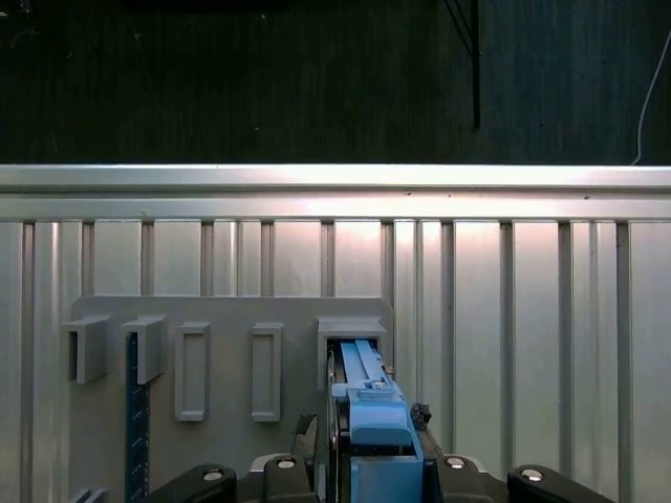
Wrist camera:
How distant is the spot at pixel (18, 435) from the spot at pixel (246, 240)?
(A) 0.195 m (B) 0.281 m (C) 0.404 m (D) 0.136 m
A
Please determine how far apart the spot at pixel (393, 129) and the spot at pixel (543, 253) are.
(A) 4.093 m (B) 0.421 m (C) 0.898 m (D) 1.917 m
C
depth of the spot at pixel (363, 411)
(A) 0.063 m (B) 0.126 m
B
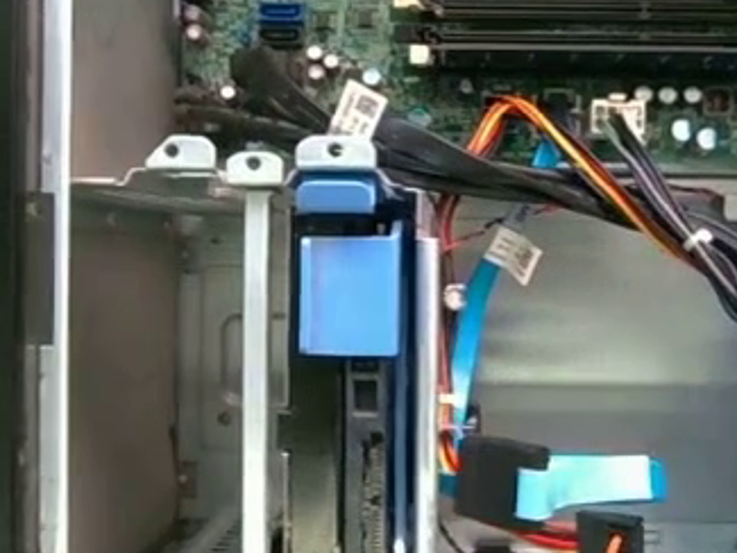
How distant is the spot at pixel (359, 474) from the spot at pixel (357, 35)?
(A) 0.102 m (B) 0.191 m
B
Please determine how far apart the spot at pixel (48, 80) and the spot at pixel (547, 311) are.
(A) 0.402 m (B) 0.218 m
B
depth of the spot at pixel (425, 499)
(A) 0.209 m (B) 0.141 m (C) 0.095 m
A
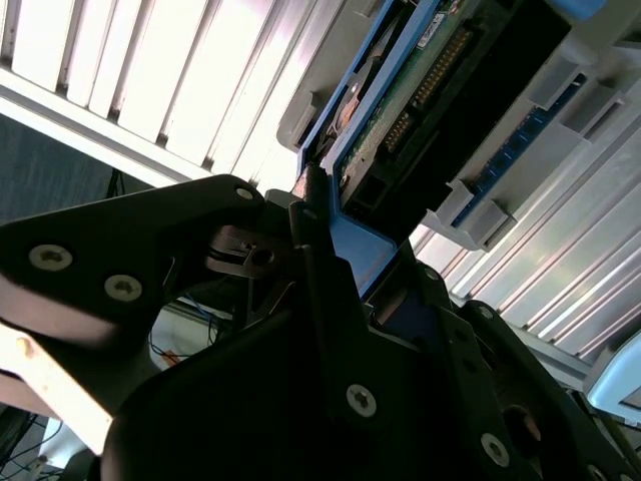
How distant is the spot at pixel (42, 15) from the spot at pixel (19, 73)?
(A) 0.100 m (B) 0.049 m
B
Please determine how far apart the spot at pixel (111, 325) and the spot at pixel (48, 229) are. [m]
0.024 m
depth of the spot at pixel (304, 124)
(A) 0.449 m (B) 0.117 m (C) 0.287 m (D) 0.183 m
C
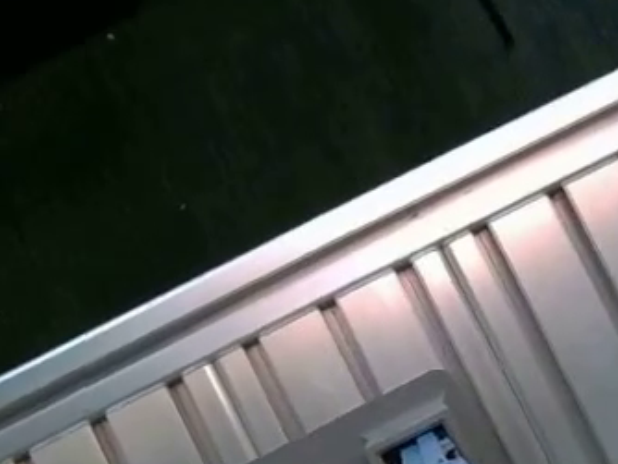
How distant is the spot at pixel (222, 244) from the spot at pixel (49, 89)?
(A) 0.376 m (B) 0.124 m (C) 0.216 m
A
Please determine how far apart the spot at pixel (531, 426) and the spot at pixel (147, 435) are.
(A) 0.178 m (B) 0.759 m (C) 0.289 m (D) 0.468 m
A
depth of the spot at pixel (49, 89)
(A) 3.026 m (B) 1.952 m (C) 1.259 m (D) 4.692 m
C
